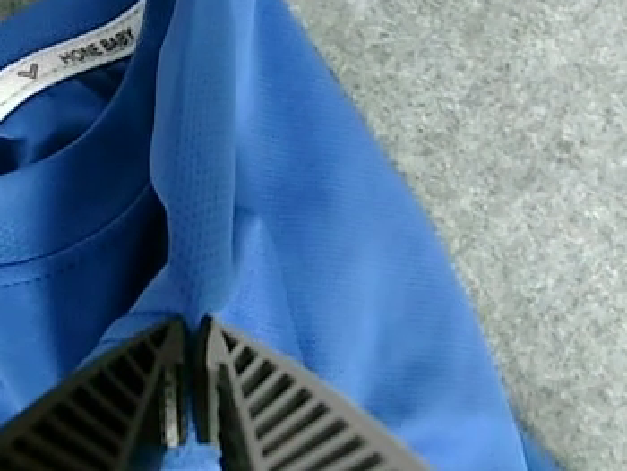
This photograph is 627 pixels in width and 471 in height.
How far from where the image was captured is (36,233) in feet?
0.617

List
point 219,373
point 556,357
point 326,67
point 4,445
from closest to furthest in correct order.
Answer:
point 4,445, point 219,373, point 326,67, point 556,357

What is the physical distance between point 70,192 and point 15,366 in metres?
0.044

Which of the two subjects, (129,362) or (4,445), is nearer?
(4,445)

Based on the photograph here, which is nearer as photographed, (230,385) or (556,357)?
(230,385)

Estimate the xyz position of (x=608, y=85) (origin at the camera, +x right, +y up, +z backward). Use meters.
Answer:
(0.095, 0.049, -0.275)

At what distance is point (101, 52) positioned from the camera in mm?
203

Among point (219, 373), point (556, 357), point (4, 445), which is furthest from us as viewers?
point (556, 357)

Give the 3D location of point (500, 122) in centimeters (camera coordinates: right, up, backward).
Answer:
(5.8, 3.5, -26.1)

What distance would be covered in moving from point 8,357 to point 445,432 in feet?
0.382

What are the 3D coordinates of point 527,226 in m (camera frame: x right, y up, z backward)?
(0.067, 0.003, -0.264)

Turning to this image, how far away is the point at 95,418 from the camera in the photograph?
104 mm

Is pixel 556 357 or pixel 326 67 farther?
pixel 556 357

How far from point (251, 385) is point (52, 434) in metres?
0.027

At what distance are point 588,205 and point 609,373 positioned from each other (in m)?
0.055

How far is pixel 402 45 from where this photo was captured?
0.819ft

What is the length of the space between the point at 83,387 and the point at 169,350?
0.73 inches

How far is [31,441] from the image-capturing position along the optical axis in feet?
0.311

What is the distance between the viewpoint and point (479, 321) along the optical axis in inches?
10.14

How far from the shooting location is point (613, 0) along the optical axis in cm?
27.5

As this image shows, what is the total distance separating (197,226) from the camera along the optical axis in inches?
5.94

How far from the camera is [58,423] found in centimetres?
9.9

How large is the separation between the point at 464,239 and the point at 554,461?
76 mm
